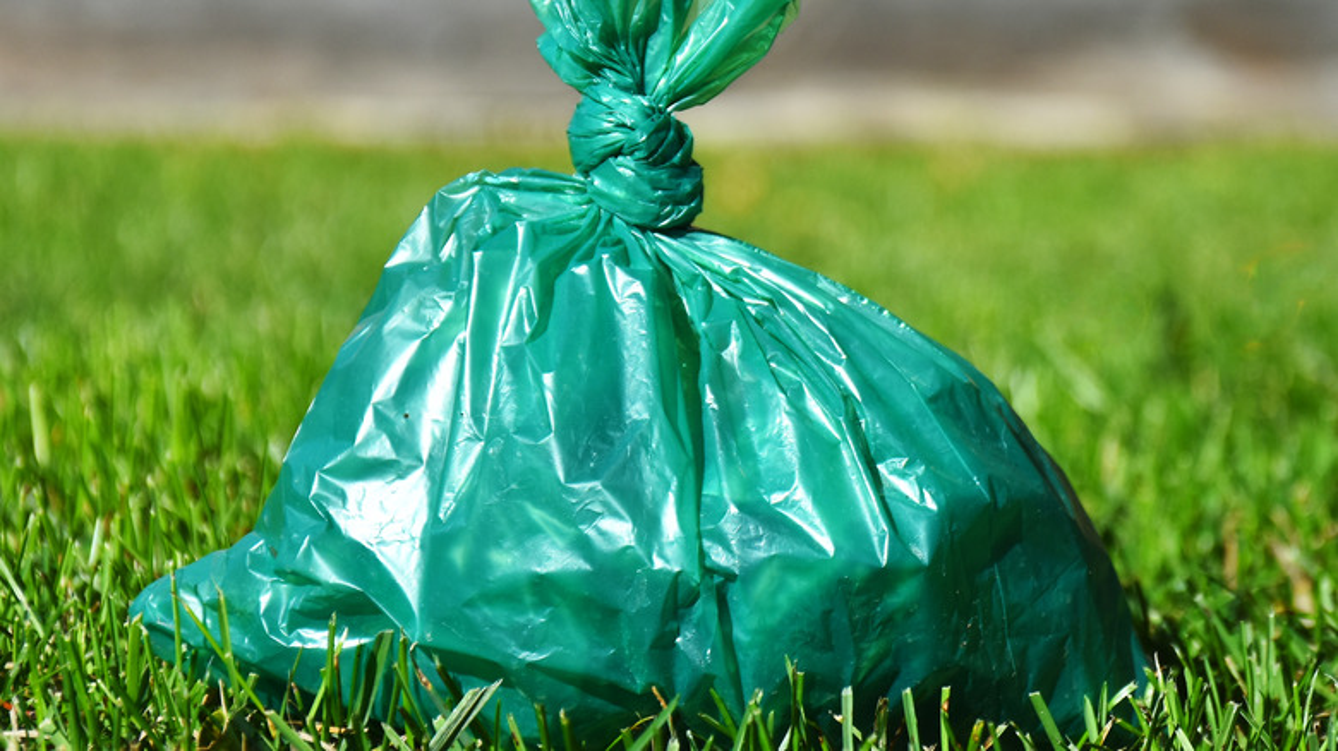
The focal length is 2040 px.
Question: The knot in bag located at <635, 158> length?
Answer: 0.024m

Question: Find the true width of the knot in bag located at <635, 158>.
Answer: 0.017m

